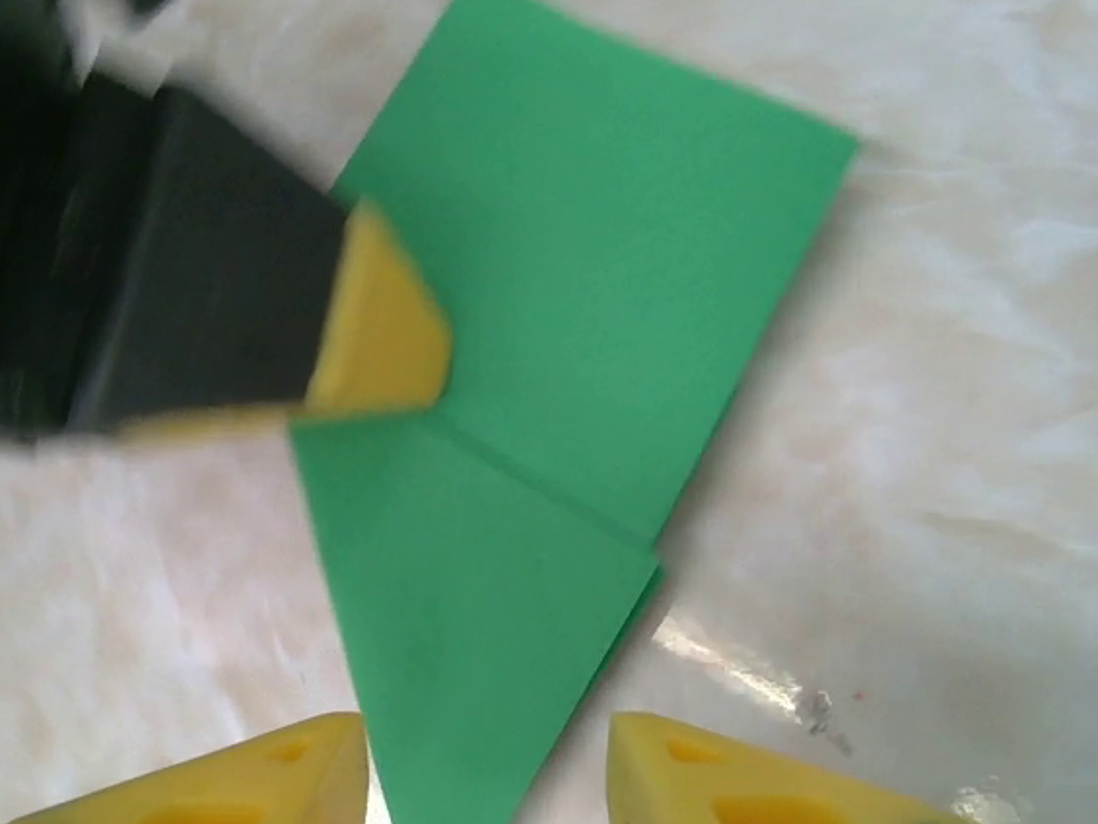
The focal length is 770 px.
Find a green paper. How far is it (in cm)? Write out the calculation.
Pixel: (607, 210)
Edges: (364, 142), (754, 343)
Apparent size = sqrt((754 - 364)^2 + (343 - 142)^2) = 439 px
Real size: about 9.5 cm
Distance = focal length * real size / apparent size = 770 * 9.5 / 439 = 16.7 cm
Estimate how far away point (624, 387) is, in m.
0.154
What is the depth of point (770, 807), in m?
0.070
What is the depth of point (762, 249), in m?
0.153
